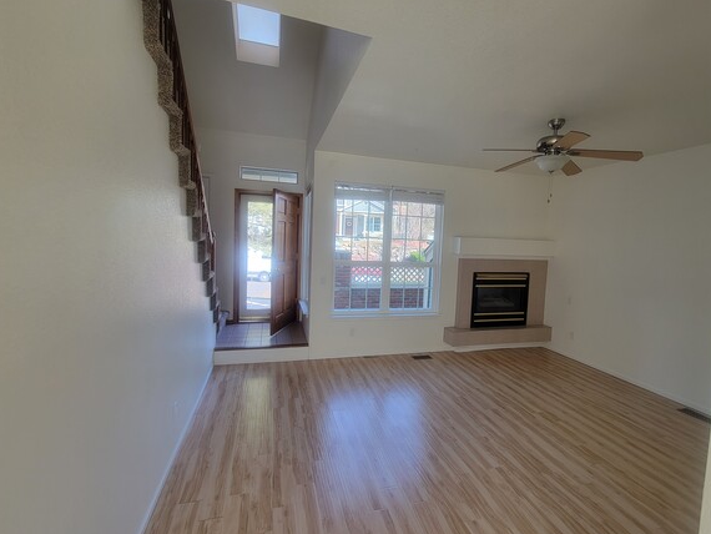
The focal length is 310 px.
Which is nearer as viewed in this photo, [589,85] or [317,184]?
[589,85]

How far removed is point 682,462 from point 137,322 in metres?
3.73

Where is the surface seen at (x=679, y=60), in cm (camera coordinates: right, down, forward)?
(190, -121, 166)

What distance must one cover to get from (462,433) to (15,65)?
309 centimetres

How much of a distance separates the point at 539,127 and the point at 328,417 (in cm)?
323

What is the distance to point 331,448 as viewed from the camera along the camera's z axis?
235 cm

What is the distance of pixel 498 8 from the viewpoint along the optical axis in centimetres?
137

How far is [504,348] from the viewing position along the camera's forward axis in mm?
4607

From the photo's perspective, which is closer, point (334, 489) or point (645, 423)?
point (334, 489)

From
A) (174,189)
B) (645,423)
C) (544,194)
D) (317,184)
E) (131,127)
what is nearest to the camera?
(131,127)

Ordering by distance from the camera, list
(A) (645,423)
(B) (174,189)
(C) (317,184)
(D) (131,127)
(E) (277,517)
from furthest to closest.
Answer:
(C) (317,184) → (A) (645,423) → (B) (174,189) → (E) (277,517) → (D) (131,127)

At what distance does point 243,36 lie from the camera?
376 cm

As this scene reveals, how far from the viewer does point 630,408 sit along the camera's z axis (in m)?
2.97

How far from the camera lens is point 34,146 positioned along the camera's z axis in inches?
35.3

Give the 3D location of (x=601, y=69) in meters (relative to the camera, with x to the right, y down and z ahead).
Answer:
(1.54, -1.23, 1.80)

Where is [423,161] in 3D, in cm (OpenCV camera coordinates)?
(93, -144, 410)

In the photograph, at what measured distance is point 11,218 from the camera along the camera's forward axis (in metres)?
0.83

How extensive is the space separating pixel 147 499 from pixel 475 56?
3092mm

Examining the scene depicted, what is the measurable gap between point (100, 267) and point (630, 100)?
3.42m

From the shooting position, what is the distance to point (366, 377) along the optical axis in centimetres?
356

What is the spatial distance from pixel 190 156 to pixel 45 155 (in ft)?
4.73

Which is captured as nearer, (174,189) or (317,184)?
(174,189)

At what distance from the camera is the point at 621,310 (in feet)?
12.0
